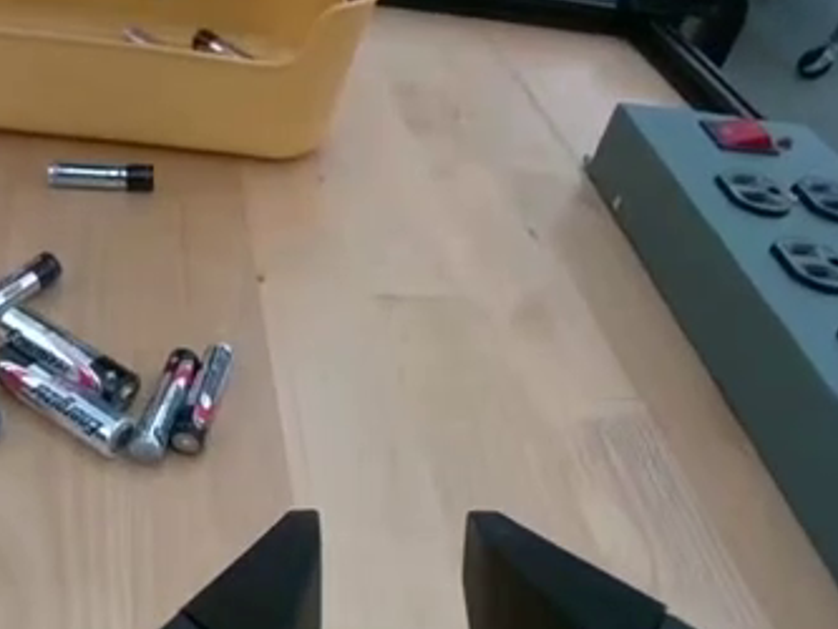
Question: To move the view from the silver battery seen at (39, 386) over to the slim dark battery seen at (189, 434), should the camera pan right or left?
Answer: right

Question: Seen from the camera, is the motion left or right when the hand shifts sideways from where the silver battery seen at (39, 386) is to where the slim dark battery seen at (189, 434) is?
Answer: right

